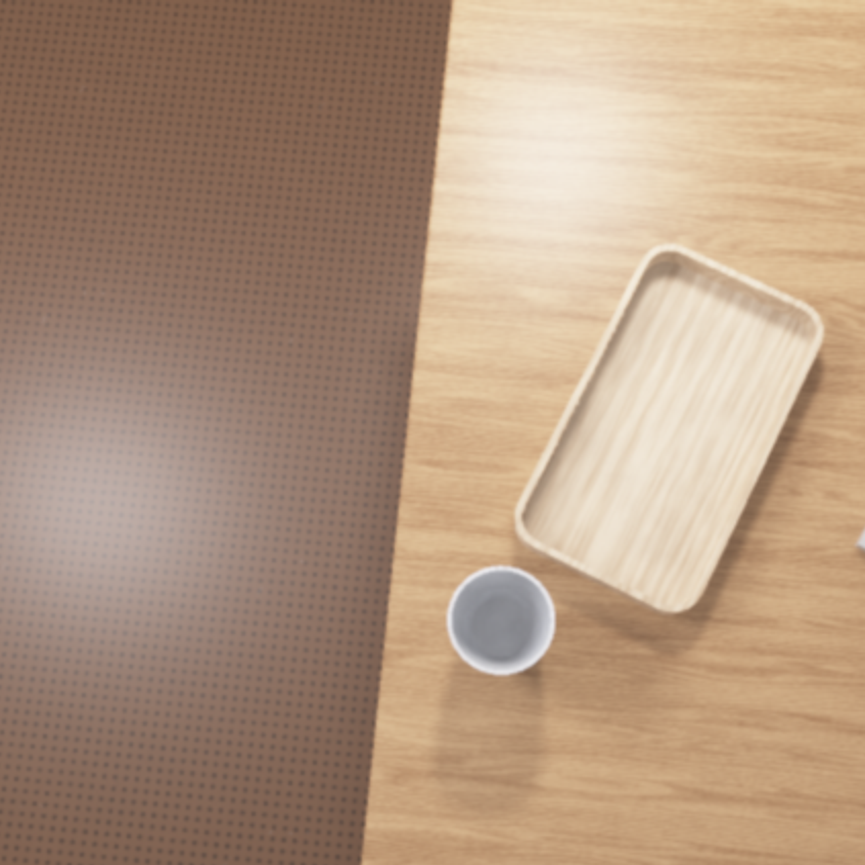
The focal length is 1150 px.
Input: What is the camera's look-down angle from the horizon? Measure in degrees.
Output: 76 degrees
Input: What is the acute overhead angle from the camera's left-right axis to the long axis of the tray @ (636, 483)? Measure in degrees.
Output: 63 degrees
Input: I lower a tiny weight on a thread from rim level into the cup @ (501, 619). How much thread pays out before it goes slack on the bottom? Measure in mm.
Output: 84 millimeters
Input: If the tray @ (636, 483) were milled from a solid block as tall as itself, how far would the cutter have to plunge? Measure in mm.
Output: 25 millimeters
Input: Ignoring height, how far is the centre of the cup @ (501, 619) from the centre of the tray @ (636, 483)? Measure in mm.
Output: 213 millimeters
